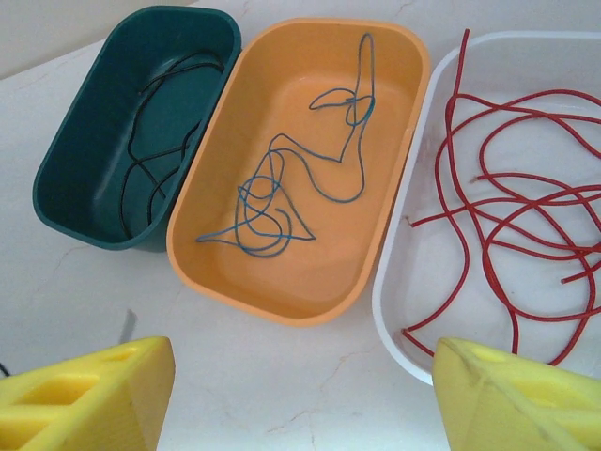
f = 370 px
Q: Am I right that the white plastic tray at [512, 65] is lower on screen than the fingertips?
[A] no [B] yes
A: A
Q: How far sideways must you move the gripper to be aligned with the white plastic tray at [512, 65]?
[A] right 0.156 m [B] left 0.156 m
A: A
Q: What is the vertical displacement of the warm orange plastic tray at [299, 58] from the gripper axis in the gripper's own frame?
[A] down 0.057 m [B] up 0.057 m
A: B
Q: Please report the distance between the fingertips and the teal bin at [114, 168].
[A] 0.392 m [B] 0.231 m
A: A
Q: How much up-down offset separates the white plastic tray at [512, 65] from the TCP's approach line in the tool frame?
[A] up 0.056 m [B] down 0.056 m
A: A
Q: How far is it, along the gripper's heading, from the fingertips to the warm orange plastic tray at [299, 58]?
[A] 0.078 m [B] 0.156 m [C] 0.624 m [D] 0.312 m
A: D
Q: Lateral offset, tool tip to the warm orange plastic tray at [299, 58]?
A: left 0.004 m
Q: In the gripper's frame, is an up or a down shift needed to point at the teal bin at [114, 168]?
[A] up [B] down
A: B
